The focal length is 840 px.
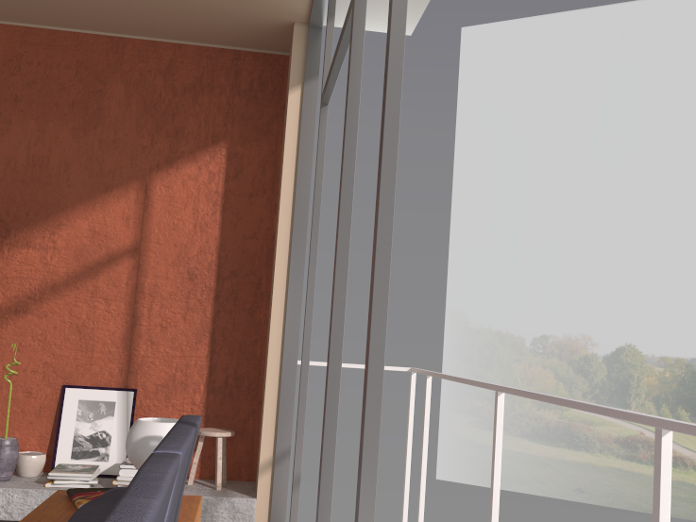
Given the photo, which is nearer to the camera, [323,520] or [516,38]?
[323,520]

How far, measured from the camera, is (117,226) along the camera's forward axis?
552 cm

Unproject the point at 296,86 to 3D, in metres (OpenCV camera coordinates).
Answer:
(-0.32, -1.08, 5.15)

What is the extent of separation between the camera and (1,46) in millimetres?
5531

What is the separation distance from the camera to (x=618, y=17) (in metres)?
21.4

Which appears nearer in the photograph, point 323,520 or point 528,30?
point 323,520

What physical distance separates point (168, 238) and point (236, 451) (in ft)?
4.81

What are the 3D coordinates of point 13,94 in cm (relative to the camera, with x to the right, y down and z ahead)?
(-219, -109, 551)

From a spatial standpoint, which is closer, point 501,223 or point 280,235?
point 280,235

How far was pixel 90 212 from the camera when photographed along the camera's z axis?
5.51 m

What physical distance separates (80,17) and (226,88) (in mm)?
1012

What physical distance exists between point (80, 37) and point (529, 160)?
59.1 ft

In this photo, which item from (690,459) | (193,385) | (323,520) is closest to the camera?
(323,520)

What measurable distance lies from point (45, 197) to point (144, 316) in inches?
39.4

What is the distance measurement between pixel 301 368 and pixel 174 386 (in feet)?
5.73

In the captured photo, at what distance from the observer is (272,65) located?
5733mm

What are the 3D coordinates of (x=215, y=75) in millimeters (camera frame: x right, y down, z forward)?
(-896, -1262, 5684)

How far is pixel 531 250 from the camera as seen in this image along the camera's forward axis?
22.0m

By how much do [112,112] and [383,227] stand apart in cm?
416

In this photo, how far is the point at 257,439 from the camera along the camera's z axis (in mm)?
5507

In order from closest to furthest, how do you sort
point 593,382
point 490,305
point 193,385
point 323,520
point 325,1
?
point 323,520 → point 325,1 → point 193,385 → point 593,382 → point 490,305

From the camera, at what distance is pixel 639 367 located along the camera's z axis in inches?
793

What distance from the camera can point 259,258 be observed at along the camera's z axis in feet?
18.4
